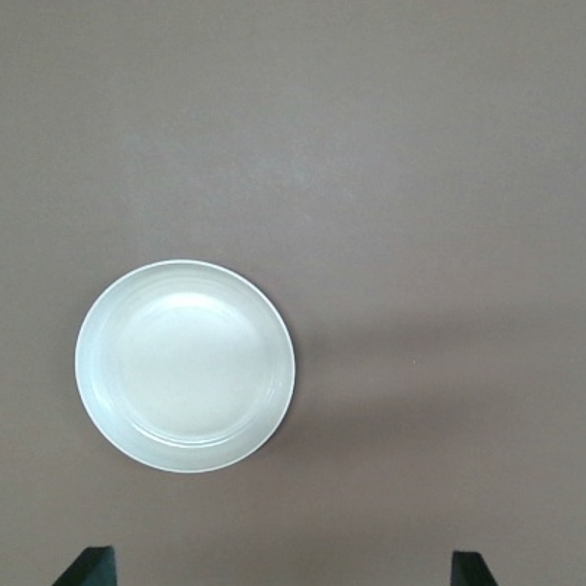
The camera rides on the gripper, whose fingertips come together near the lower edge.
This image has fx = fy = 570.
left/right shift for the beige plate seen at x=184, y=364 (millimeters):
left by 119
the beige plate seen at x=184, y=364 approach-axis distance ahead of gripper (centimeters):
37.8
